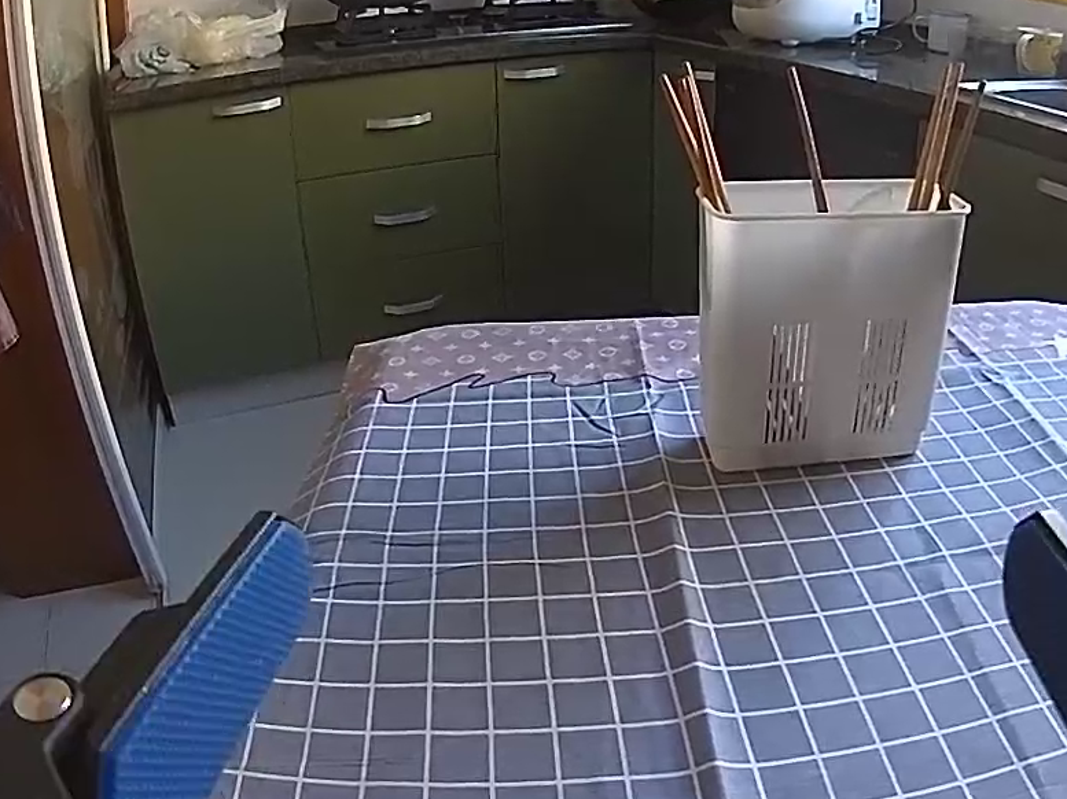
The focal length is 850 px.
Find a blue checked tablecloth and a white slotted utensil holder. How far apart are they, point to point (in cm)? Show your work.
Blue checked tablecloth: at (663, 709), depth ≈ 32.0 cm
White slotted utensil holder: at (831, 341), depth ≈ 45.1 cm
Difference in the image plane ≈ 17.2 cm
Depth difference = 45.1 - 32.0 = 13.1 cm
Distance = sqrt(difference in the image plane^2 + depth difference^2) = sqrt(17.2^2 + 13.1^2) = 21.6 cm
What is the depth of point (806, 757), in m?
0.29
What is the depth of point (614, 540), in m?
0.42
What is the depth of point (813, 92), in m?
1.49
